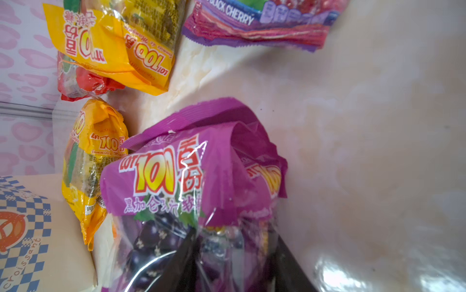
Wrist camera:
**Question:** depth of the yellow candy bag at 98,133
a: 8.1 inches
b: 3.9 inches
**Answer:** a

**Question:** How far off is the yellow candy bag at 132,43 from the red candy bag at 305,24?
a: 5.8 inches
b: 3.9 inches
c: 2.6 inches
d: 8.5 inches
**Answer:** a

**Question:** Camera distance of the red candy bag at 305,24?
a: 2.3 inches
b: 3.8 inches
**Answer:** b

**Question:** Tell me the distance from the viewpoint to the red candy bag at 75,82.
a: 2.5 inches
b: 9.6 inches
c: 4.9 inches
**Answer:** b

